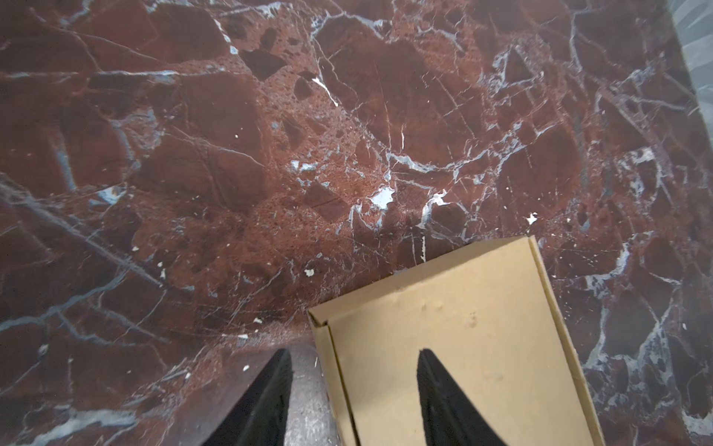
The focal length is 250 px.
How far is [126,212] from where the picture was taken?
0.481ft

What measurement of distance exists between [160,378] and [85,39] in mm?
197

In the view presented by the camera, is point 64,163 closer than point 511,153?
Yes

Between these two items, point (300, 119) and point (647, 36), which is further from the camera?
point (647, 36)

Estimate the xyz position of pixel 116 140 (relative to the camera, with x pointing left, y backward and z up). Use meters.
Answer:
(0.144, -0.151, 0.046)

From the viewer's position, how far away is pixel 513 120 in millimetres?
259

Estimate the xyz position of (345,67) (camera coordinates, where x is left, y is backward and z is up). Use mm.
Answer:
(8, -208, 119)

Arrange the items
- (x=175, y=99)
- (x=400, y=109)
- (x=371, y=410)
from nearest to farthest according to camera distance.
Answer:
1. (x=371, y=410)
2. (x=175, y=99)
3. (x=400, y=109)

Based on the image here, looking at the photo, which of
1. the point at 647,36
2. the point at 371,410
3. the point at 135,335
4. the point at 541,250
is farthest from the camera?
the point at 647,36

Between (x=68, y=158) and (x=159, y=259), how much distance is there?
0.07 metres

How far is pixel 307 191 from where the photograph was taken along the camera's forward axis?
18.1 centimetres

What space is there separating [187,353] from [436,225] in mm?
191

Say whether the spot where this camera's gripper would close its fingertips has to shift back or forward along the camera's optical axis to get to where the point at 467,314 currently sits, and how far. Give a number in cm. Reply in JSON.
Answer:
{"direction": "forward", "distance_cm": 5.0}

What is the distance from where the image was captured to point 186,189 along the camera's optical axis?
0.16m

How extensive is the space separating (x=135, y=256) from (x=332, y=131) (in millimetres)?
148

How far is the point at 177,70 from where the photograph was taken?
16.8cm

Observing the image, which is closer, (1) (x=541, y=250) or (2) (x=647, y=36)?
(1) (x=541, y=250)

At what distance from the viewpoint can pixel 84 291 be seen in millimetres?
135

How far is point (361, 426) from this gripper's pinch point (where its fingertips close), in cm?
4.3

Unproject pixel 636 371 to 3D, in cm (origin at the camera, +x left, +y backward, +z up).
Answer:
(-28.6, -25.3, -14.3)

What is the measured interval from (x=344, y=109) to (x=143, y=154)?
13.8 cm

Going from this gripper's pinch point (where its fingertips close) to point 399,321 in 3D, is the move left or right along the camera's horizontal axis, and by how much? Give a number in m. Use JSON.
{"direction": "right", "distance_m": 0.023}

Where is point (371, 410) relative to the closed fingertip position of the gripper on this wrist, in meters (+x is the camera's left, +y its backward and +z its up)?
(-0.008, -0.023, -0.033)

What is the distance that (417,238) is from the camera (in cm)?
20.2

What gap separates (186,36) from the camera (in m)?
0.17

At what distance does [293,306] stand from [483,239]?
0.17 meters

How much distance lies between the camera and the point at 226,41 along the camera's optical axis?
0.594ft
